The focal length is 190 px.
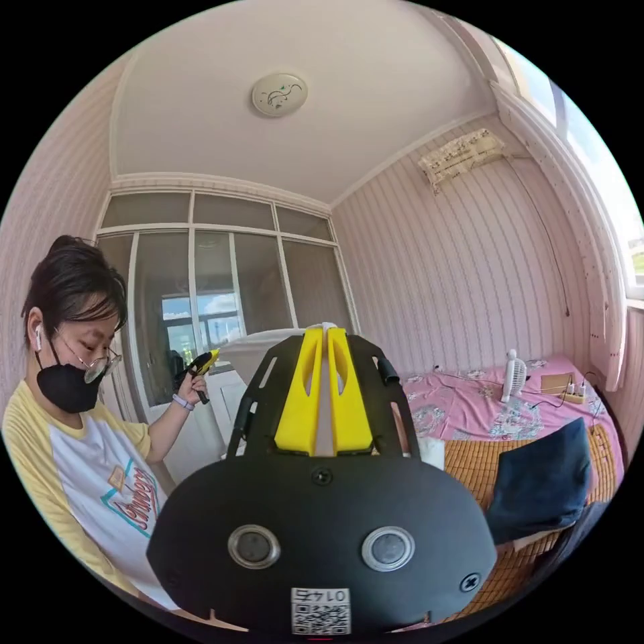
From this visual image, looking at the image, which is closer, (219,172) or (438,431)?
(438,431)

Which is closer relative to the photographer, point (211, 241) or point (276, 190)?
point (211, 241)

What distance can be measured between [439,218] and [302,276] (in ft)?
5.63

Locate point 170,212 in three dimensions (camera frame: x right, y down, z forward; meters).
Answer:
(-1.466, -1.103, 1.249)

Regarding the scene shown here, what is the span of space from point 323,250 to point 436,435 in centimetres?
248.8

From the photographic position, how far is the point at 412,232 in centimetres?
184.9

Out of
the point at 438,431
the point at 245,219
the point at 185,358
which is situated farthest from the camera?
the point at 245,219

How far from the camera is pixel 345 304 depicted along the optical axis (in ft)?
8.85

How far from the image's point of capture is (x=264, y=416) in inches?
2.60

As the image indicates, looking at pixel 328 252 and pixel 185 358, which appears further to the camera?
pixel 328 252

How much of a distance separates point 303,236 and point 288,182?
2.437ft

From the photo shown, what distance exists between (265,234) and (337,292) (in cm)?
124.7

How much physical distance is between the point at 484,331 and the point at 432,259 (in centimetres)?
93.1

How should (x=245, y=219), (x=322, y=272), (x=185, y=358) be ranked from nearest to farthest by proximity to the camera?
(x=185, y=358) → (x=245, y=219) → (x=322, y=272)

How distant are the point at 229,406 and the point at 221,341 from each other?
0.56 metres

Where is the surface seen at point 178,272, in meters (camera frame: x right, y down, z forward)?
(-1.267, -0.493, 1.335)

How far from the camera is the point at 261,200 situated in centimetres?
191.1

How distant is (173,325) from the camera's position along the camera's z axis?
4.201ft

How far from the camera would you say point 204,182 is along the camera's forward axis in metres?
1.41

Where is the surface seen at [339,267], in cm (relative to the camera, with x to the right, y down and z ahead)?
(24.7, -88.2, 268.0)

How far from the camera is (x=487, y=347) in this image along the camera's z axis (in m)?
1.45

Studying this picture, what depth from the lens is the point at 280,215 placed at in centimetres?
211.5

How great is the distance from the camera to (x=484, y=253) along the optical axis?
1.33m
